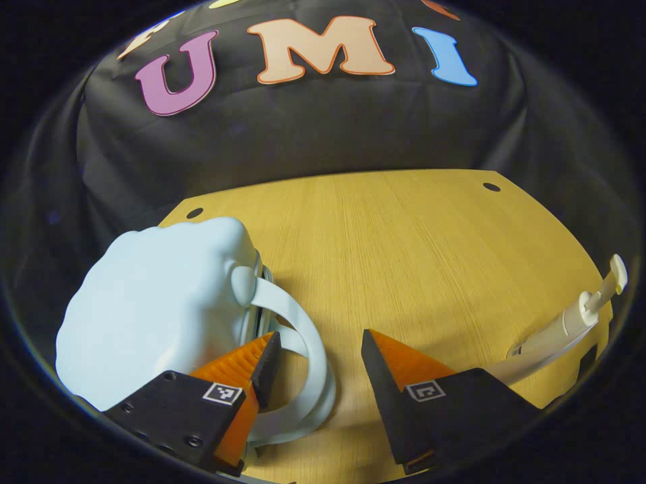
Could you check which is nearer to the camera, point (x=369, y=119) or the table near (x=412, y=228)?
the table near (x=412, y=228)
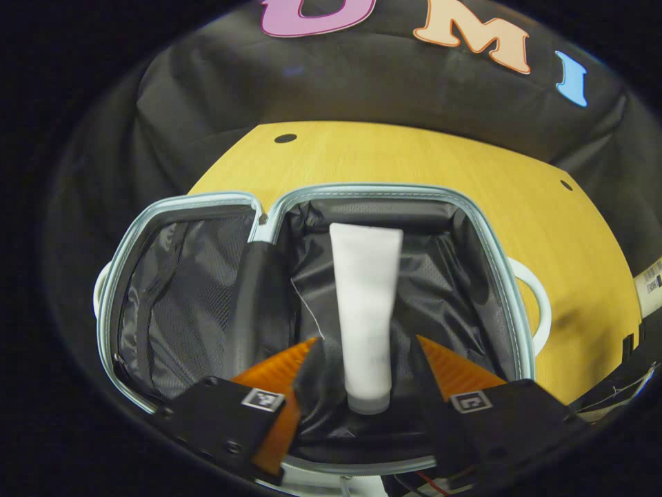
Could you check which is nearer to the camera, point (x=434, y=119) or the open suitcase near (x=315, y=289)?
the open suitcase near (x=315, y=289)
